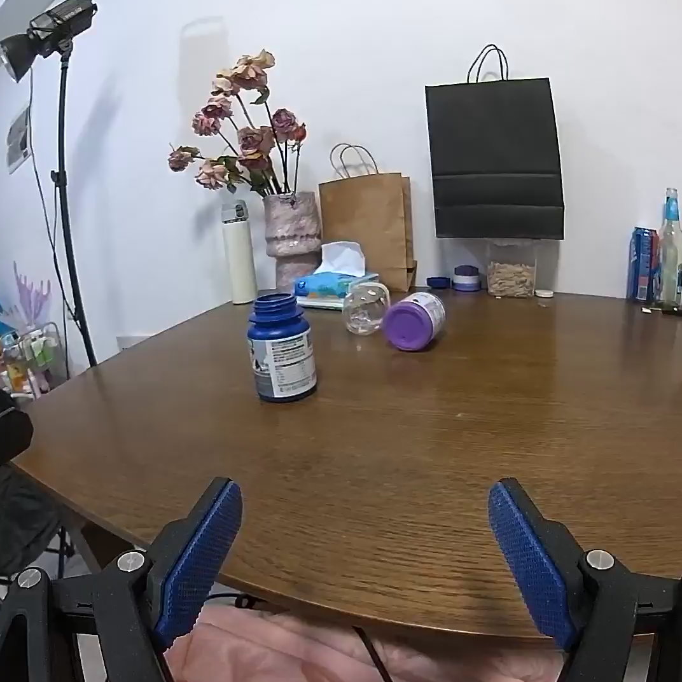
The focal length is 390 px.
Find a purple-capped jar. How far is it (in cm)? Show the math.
Location: (415, 320)
Edges: (391, 344), (438, 297)
Size in the image = sqrt((438 - 391)**2 + (344 - 297)**2) = 66 px
Actual size ~ 8.6 cm
Depth = focal length * actual size / size in the image = 390 * 8.6 / 66 = 50.8 cm
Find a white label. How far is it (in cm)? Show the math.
Location: (281, 364)
Edges: (253, 370), (314, 361)
Size in the image = sqrt((314 - 253)**2 + (370 - 361)**2) = 62 px
Actual size ~ 6.0 cm
Depth = focal length * actual size / size in the image = 390 * 6.0 / 62 = 37.7 cm
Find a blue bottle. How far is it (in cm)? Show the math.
Location: (281, 332)
Edges: (273, 293), (288, 401)
Size in the image = sqrt((288 - 273)**2 + (401 - 293)**2) = 109 px
Actual size ~ 10.5 cm
Depth = focal length * actual size / size in the image = 390 * 10.5 / 109 = 37.6 cm
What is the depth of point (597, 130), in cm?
61.4
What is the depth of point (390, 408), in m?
0.357
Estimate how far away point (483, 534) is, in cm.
20.7
